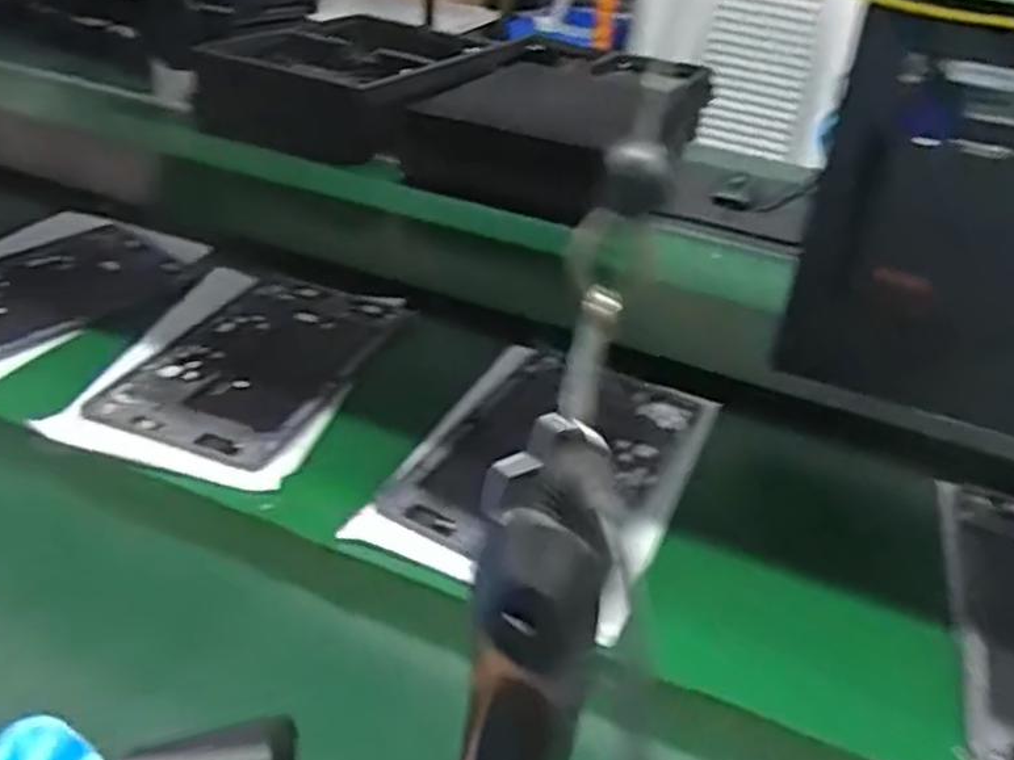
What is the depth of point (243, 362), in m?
0.761
